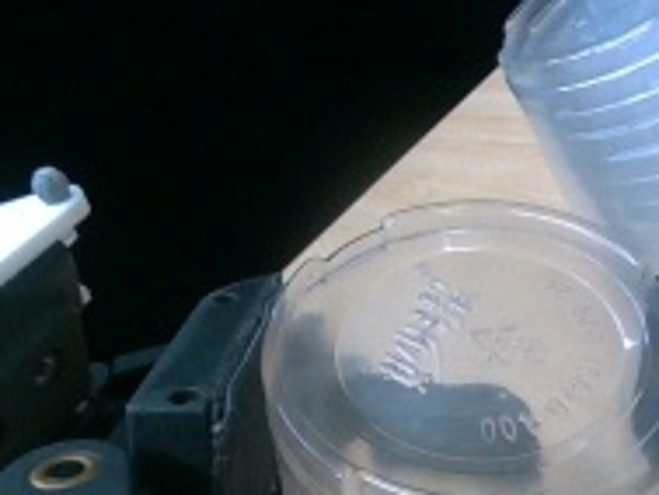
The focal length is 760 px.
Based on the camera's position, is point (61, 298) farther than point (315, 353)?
Yes

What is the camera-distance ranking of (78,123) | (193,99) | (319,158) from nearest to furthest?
(78,123)
(193,99)
(319,158)

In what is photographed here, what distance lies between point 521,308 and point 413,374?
15mm

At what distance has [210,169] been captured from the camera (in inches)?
40.91

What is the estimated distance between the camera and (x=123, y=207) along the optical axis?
980 mm

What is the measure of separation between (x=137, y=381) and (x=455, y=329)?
0.123m

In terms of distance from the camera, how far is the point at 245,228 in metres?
1.076

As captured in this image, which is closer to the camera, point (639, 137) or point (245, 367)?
point (245, 367)

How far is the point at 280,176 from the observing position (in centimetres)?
109.5

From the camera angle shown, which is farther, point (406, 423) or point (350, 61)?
point (350, 61)

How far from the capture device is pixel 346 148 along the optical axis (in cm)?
114.8

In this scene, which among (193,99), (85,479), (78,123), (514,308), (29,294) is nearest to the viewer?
(85,479)

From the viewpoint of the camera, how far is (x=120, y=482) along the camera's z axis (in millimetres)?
65

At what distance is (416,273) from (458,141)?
19.71 inches

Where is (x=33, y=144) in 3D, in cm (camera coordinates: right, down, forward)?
(-34.1, -11.7, 91.5)

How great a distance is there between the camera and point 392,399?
80 mm

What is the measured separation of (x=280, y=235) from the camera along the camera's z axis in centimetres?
110.6

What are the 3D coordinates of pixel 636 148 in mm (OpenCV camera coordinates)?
(53, -17, 127)

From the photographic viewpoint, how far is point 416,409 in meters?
0.078

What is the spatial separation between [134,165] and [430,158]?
20.19 inches

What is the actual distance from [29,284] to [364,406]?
0.367ft

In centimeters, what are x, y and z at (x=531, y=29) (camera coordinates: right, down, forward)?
(3.8, -4.1, 14.3)

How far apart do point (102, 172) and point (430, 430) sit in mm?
936
